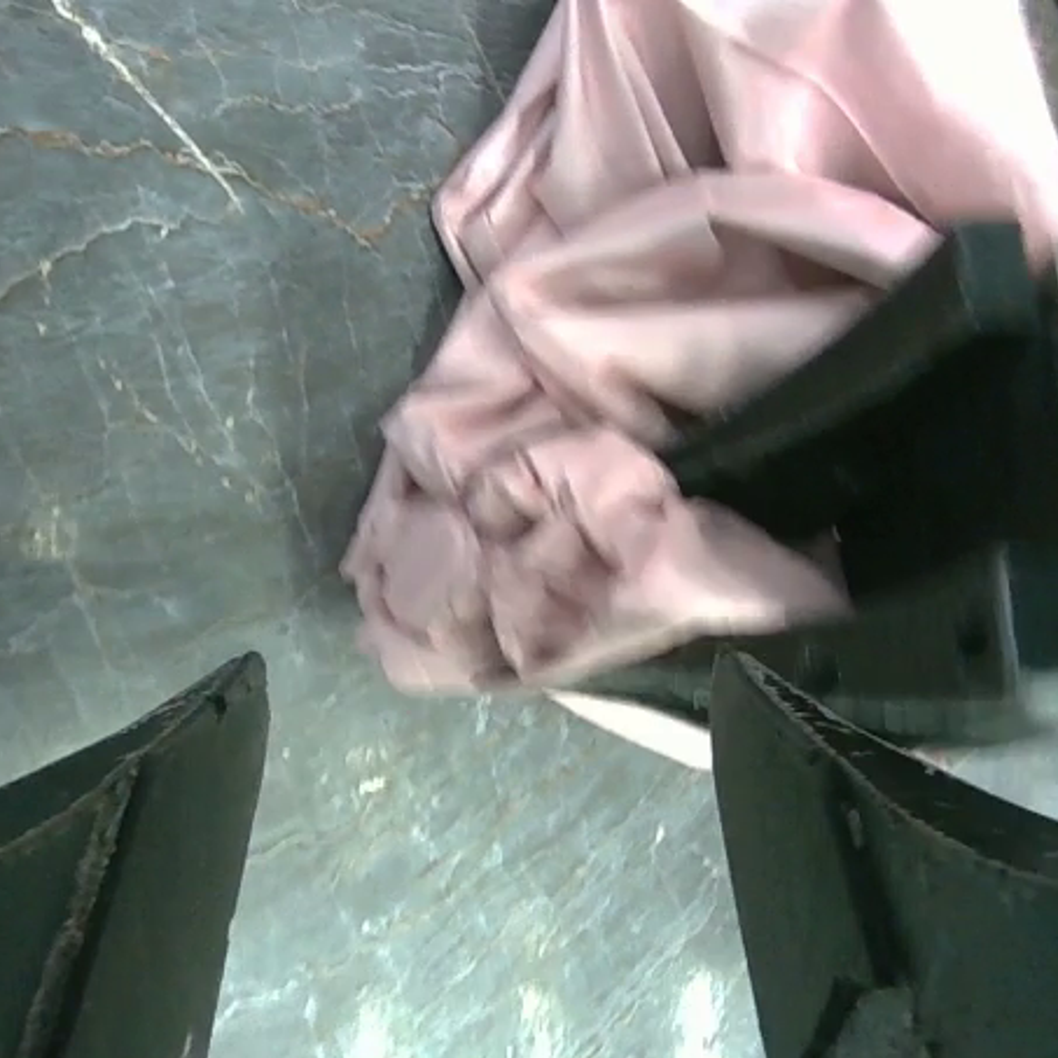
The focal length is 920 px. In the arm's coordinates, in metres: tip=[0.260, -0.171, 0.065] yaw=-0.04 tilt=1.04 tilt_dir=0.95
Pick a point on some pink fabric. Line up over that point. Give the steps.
Pink fabric: pixel (706, 176)
Where the gripper would land: (300, 644)
Error right in the picture ≈ 0.060 m
Error up in the picture ≈ 0.095 m
Picture right, in the arm's axes = (cos(yaw), sin(yaw)) = (cos(-0.04), sin(-0.04)) = (0.999, -0.040)
Picture up, in the arm's axes = (-sin(yaw), cos(yaw)) = (0.040, 0.999)
Move = error right × picture right + error up × picture up = 0.060 × (0.999, -0.040) + 0.095 × (0.040, 0.999) = (0.064, 0.093) m
New position = tip + move = (0.260, -0.171) + (0.064, 0.093) = (0.324, -0.078) m
Distance to move = √(0.064² + 0.093²) = 0.113 m
Already lined up (within 0.02 m)? 0.113 ≥ 0.02, so no
